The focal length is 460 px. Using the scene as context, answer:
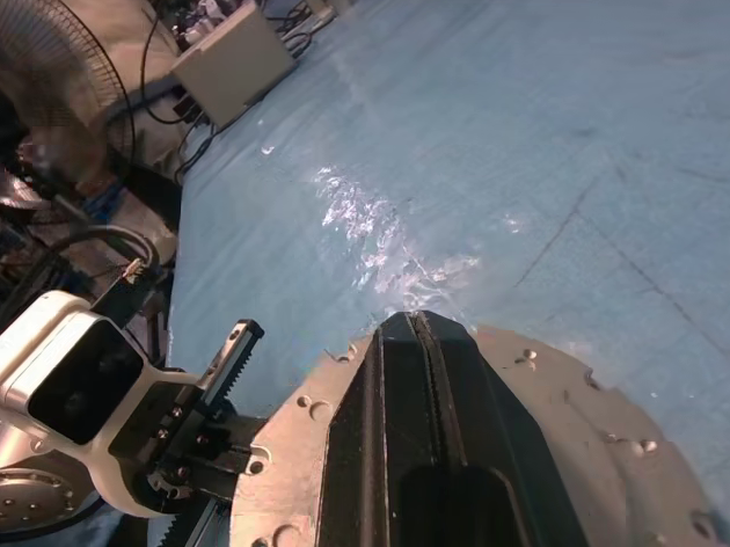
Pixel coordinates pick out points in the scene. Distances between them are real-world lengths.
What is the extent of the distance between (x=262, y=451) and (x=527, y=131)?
9.91 inches

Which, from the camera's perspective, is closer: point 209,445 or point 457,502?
point 457,502

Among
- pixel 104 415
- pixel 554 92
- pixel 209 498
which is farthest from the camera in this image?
pixel 554 92

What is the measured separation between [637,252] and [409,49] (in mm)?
402

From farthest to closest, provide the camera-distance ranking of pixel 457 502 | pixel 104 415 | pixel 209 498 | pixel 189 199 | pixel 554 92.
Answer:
pixel 189 199 → pixel 554 92 → pixel 209 498 → pixel 104 415 → pixel 457 502

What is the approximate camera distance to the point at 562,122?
26.7cm

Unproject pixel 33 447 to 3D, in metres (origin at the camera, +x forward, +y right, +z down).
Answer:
(0.216, -0.160, 0.084)

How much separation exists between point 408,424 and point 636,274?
0.502 feet

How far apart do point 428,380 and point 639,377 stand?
0.385 ft

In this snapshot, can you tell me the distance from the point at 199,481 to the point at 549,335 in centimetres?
15.1

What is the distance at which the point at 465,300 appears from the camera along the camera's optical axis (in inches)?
8.64

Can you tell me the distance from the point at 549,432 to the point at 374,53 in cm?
56.4

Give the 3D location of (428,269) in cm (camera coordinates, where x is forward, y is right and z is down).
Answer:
(24.9, 3.4, -0.2)

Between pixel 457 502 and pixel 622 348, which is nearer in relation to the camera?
pixel 457 502

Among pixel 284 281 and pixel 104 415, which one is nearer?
pixel 104 415

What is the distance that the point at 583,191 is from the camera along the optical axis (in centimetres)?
22.2

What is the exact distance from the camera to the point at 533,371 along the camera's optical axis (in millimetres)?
106

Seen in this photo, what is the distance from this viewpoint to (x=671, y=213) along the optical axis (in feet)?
0.62

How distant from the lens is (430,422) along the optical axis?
6.6 cm

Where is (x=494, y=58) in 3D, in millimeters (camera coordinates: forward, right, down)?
(375, 106, -176)

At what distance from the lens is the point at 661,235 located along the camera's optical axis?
0.603ft

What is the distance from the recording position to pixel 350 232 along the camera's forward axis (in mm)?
322

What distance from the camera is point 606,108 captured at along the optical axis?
0.25 metres
